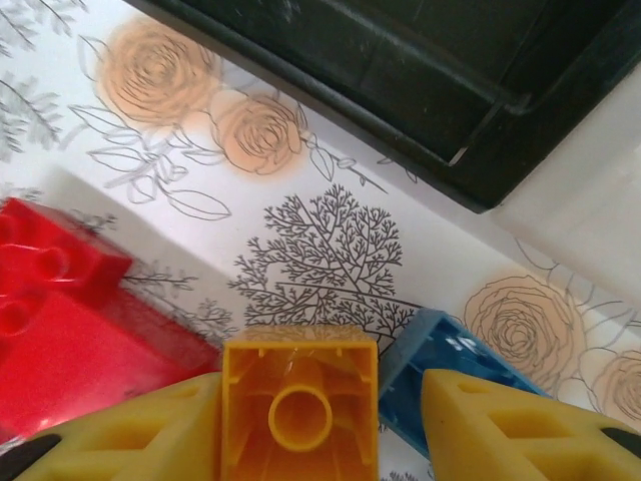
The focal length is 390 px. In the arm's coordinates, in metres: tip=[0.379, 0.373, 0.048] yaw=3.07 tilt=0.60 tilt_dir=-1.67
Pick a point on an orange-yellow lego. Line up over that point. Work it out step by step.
Orange-yellow lego: at (298, 383)
Where the gripper would land: (328, 389)
Gap right in the image ≈ -0.006 m
Gap up in the image ≈ 0.005 m
Image right, in the arm's axes = (cos(yaw), sin(yaw)) = (cos(3.07), sin(3.07)) = (-0.997, 0.072)
Image up, in the arm's axes = (-sin(yaw), cos(yaw)) = (-0.072, -0.997)
Move = gap right × image right + gap up × image up = -0.006 × (-0.997, 0.072) + 0.005 × (-0.072, -0.997) = (0.006, -0.005) m
Goal = tip + move = (0.379, 0.373) + (0.006, -0.005) = (0.385, 0.368) m
Length of the move = √(0.006² + (-0.005)²) = 0.008 m
Lined up already (within 0.02 m)? 0.008 < 0.02, so yes
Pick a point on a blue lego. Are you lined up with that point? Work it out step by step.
Blue lego: at (424, 335)
Where the gripper would land: (328, 389)
Gap right in the image ≈ 0.025 m
Gap up in the image ≈ 0.012 m
Image right, in the arm's axes = (cos(yaw), sin(yaw)) = (cos(3.07), sin(3.07)) = (-0.997, 0.072)
Image up, in the arm's axes = (-sin(yaw), cos(yaw)) = (-0.072, -0.997)
Move = gap right × image right + gap up × image up = 0.025 × (-0.997, 0.072) + 0.012 × (-0.072, -0.997) = (-0.026, -0.010) m
Goal = tip + move = (0.379, 0.373) + (-0.026, -0.010) = (0.353, 0.363) m
Length of the move = √((-0.026)² + (-0.010)²) = 0.028 m
Lined up (within 0.02 m)? 0.028 ≥ 0.02, so no
